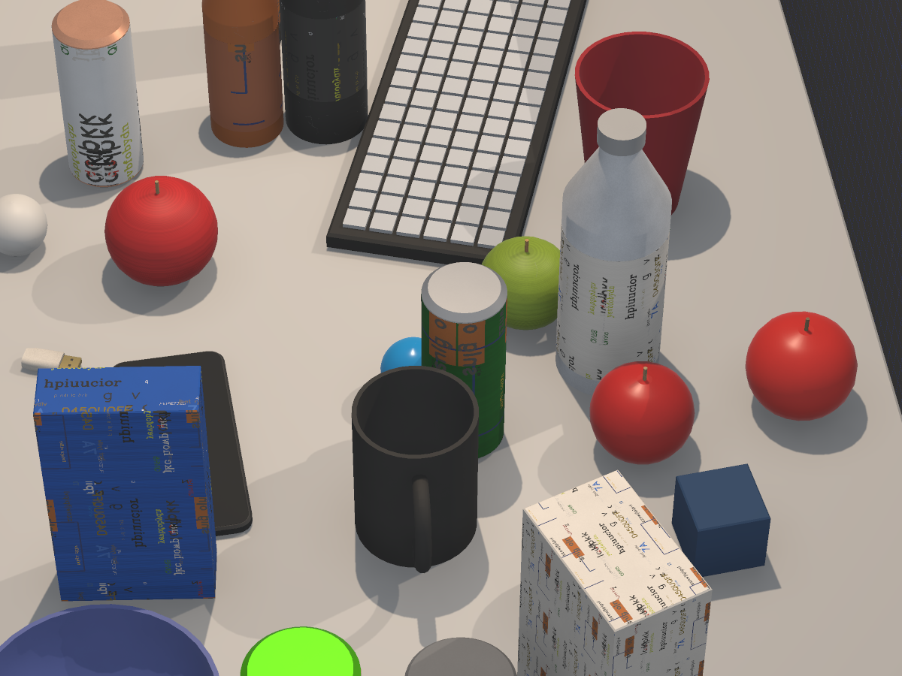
Along the viewing direction, how far away is the surface at (431, 131)?

About 198 centimeters.

depth from camera for the mug at (412, 489)

167 centimeters.

From this vantage point, how far off is the block at (721, 520)?

168 centimeters.

What distance is the can at (98, 92) from the camera at?

Depth: 189 centimeters.

what depth is the surface at (295, 342) at

Somewhere near 185 centimeters.

how far is the surface at (556, 76) from the mug at (412, 489) in real life

I get 47 centimeters.

The surface at (556, 76): more than 500 centimeters from the lens or not?

no

the surface at (671, 553) vs the surface at (296, 162), which is further away

The surface at (296, 162), it's more distant.

